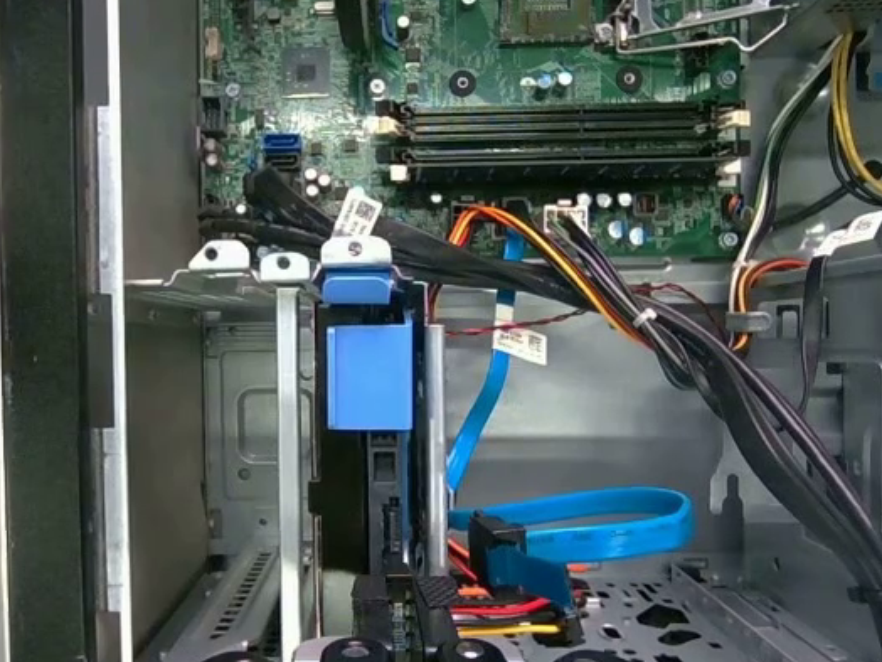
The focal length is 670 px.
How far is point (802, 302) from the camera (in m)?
0.250
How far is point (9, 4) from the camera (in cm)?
15.2
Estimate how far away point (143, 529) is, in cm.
22.1
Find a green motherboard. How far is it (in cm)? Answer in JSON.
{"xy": [483, 22], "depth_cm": 30.3}
